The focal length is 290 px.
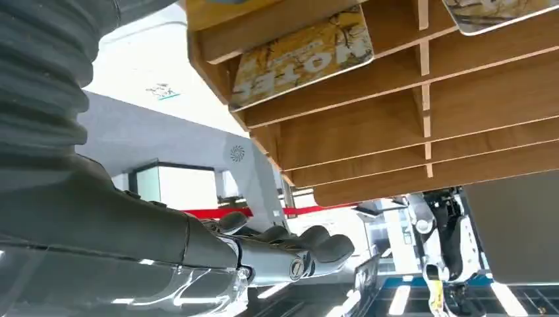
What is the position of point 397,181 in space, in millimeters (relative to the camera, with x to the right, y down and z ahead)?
(93, 16, 227)

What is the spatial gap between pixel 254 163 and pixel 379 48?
4.671 ft

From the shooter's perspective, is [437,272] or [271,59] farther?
[437,272]

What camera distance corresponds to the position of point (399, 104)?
0.19 metres

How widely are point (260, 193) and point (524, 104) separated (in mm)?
1388

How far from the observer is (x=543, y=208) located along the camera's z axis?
26.6cm

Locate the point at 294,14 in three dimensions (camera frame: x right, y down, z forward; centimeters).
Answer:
(0.7, -6.3, 12.2)

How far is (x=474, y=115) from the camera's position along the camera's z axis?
0.17 meters

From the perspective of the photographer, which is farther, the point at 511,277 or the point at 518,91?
the point at 511,277

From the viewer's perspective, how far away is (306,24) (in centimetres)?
12.0

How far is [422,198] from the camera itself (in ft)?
6.00

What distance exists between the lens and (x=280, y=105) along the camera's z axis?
0.550ft

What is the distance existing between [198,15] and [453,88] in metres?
0.16

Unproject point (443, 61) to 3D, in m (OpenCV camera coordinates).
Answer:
(0.080, -0.049, 0.139)

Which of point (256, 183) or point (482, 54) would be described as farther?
point (256, 183)

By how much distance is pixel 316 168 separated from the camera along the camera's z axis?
0.732ft

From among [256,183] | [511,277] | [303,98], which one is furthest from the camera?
[256,183]

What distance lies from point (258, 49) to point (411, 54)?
80 mm

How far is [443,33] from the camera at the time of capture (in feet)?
0.40

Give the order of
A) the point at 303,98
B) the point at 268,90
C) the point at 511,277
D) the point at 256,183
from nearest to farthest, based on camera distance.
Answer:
the point at 268,90 < the point at 303,98 < the point at 511,277 < the point at 256,183

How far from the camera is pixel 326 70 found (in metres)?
0.10

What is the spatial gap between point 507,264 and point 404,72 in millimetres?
231

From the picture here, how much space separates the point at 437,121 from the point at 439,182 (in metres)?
0.06
